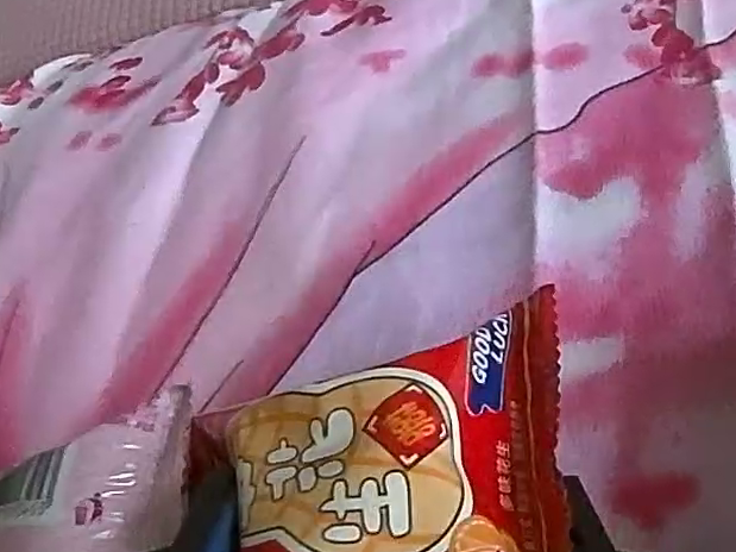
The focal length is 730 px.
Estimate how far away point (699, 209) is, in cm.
15.2
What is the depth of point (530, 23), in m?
0.20
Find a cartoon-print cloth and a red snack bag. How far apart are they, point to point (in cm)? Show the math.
Cartoon-print cloth: at (671, 126), depth ≈ 16.7 cm
Red snack bag: at (401, 497), depth ≈ 10.2 cm
Offset across the image ≈ 9.8 cm
Depth offset = 16.7 − 10.2 = 6.5 cm
Total distance = √(offset across the image² + depth offset²) = √(9.8² + 6.5²) = 11.8 cm
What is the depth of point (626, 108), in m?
0.17
